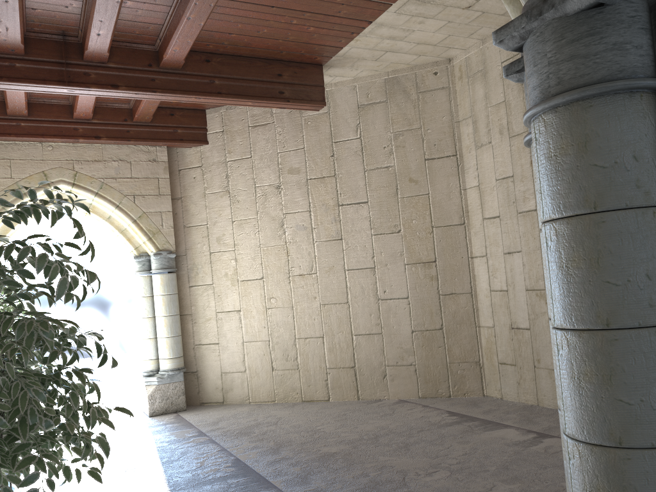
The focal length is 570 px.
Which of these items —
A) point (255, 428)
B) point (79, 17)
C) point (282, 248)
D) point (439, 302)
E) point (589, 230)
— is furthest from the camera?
point (282, 248)

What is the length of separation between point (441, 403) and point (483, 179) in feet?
7.09

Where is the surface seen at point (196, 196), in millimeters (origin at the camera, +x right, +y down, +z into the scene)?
(-1500, -867, 6467)

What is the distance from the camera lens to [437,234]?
5.65 meters

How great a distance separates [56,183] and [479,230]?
4.27 meters

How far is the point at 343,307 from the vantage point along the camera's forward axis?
19.5ft

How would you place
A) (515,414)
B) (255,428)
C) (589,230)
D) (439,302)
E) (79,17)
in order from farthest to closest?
(439,302)
(255,428)
(515,414)
(79,17)
(589,230)

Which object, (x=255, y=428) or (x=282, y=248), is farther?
(x=282, y=248)

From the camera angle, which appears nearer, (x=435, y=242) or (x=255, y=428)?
(x=255, y=428)

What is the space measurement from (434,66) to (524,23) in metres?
4.74

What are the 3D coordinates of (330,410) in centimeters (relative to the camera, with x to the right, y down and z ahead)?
(2, 135, 553)

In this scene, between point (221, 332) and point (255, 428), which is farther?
point (221, 332)

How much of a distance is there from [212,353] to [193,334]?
316 millimetres

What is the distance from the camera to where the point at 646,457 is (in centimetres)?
109

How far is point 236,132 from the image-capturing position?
6313 millimetres

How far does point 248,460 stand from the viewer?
4121 mm

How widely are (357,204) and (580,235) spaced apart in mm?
4798

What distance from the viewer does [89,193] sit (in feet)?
19.5

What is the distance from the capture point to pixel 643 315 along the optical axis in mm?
1095

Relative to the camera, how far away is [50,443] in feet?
6.00

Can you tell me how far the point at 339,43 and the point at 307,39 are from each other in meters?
0.31

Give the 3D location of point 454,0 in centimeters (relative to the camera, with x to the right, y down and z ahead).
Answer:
(99, -213, 444)

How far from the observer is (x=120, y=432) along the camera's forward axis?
5.45 meters
